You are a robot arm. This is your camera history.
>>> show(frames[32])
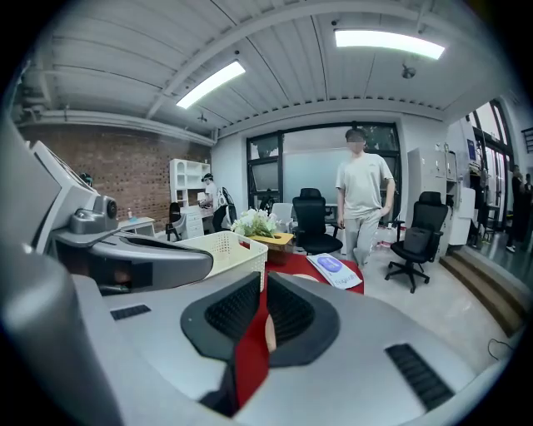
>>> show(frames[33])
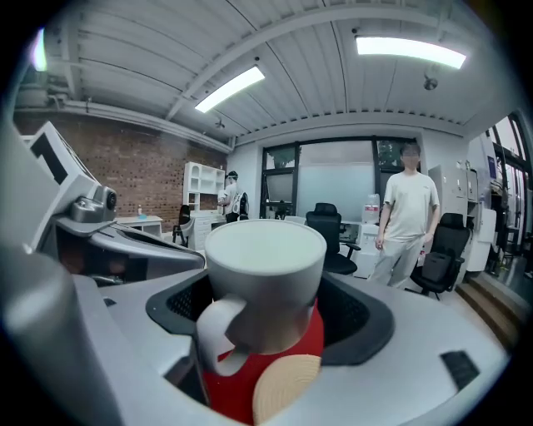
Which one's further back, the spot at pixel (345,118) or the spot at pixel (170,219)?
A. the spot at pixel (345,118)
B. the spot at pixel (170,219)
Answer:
B
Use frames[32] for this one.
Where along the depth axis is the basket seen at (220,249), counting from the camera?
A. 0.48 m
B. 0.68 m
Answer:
A
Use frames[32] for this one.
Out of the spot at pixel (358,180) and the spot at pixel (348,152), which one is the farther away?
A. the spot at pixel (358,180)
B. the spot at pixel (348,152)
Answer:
B
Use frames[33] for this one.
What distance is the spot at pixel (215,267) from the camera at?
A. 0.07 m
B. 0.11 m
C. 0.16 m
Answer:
A
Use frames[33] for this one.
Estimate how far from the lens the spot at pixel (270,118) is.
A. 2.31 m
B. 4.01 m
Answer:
A
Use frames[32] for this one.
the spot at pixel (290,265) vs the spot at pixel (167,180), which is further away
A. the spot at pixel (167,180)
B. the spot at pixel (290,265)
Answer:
A
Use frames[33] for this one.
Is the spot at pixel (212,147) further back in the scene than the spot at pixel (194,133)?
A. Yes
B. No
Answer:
A
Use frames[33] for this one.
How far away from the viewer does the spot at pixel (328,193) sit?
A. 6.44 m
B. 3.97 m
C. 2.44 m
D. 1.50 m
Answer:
C
